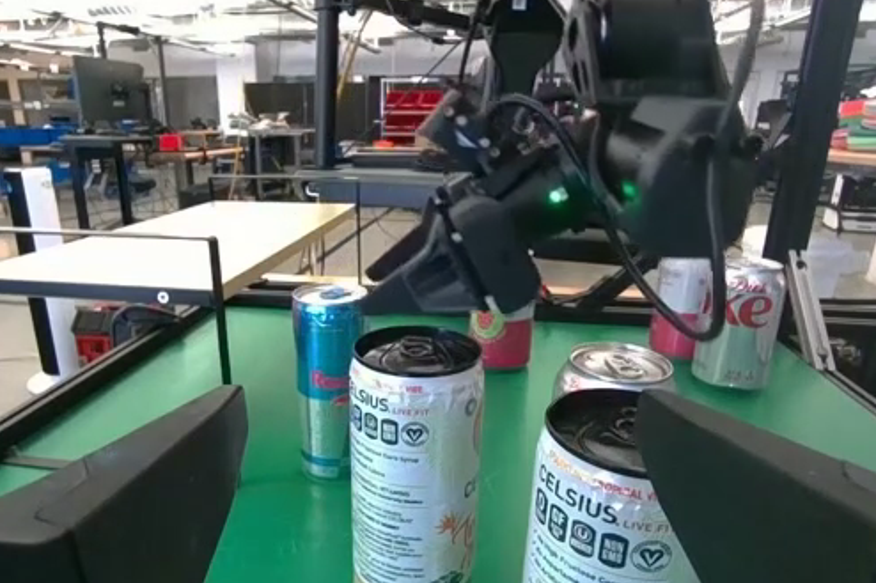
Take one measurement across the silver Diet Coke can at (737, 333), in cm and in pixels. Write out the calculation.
Actual size ≈ 12.7 cm
Endpoints: (726, 385), (755, 257)
Size in pixels = √((755 − 726)² + (385 − 257)²) = 131 px
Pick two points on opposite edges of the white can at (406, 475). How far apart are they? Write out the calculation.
Actual size ≈ 5.1 cm
Endpoints: (352, 474), (476, 477)
Size in pixels = √((476 − 352)² + (477 − 474)²) = 124 px
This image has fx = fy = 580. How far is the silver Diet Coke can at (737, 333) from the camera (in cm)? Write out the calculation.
Distance from the camera = focal length × actual size ÷ size in pixels = 580 × 12.7 ÷ 131 = 56.2 cm
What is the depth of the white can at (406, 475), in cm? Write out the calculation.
Distance from the camera = focal length × actual size ÷ size in pixels = 580 × 5.1 ÷ 124 = 23.9 cm
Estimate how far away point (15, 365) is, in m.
2.62
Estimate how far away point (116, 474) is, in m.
0.07
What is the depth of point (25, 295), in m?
0.38
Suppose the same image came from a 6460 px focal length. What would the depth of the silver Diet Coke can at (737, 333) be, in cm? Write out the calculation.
Distance from the camera = focal length × actual size ÷ size in pixels = 6460 × 12.7 ÷ 131 = 626.3 cm
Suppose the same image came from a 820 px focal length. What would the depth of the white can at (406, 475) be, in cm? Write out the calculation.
Distance from the camera = focal length × actual size ÷ size in pixels = 820 × 5.1 ÷ 124 = 33.7 cm
